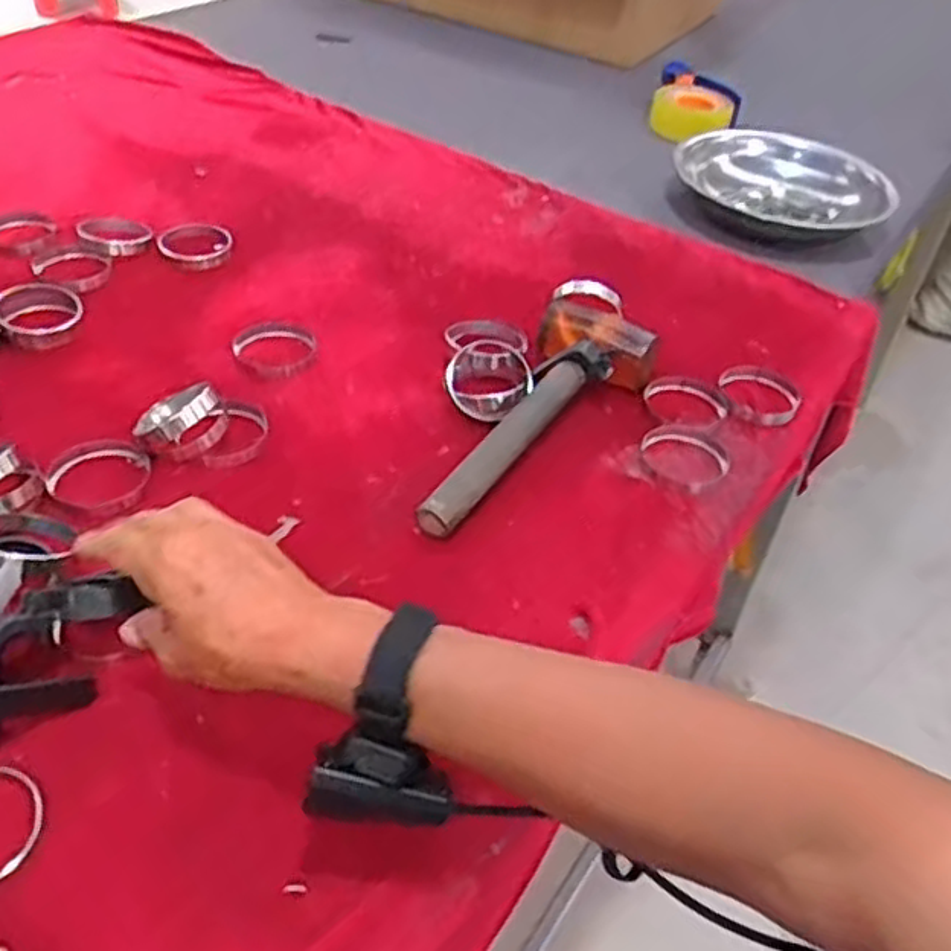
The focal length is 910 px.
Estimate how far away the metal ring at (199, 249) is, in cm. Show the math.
Endpoints: (155, 245), (234, 245)
True size ≈ 7.7 cm
Apparent size = 234 - 155 = 79 px
Depth = focal length × true size / apparent size = 910 × 7.7 / 79 = 88.7 cm
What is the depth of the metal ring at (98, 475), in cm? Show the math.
Endpoints: (44, 478), (150, 477)
True size ≈ 7.6 cm
Apparent size = √((150 - 44)² + (478 - 477)²) = 106 px
Depth = focal length × true size / apparent size = 910 × 7.6 / 106 = 65.2 cm
